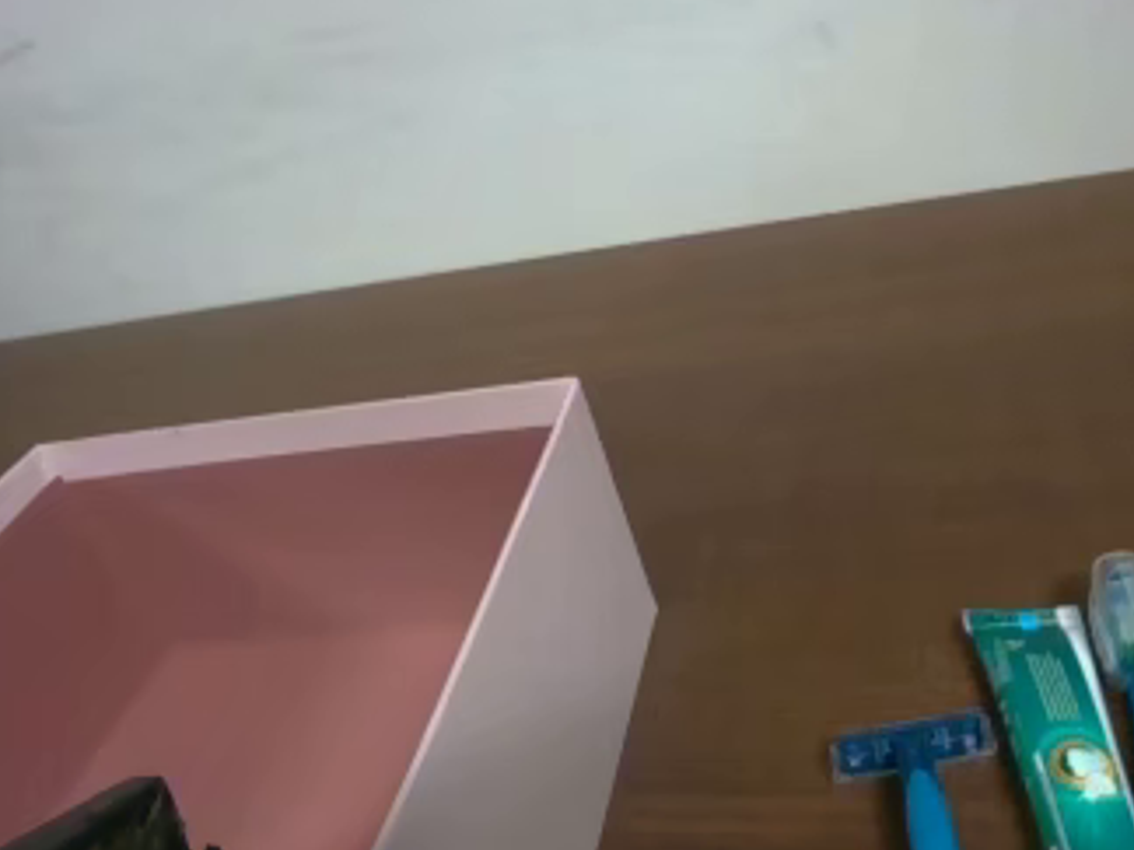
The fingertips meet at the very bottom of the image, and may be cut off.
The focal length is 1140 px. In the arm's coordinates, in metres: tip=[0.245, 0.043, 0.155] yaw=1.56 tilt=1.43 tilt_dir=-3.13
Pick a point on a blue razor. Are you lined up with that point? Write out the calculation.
Blue razor: at (925, 816)
Spot straight below the gripper: below the picture
Gap right in the picture ≈ 0.015 m
Gap up in the picture ≈ 0.117 m
Picture right, in the arm's axes = (cos(yaw), sin(yaw)) = (cos(1.56), sin(1.56)) = (0.011, 1.000)
Picture up, in the arm's axes = (-sin(yaw), cos(yaw)) = (-1.000, 0.011)
Move = gap right × picture right + gap up × picture up = 0.015 × (0.011, 1.000) + 0.117 × (-1.000, 0.011) = (-0.117, 0.016) m
New position = tip + move = (0.245, 0.043) + (-0.117, 0.016) = (0.128, 0.059) m
Length of the move = √((-0.117)² + 0.016²) = 0.118 m
Lined up (within 0.02 m)? 0.118 ≥ 0.02, so no
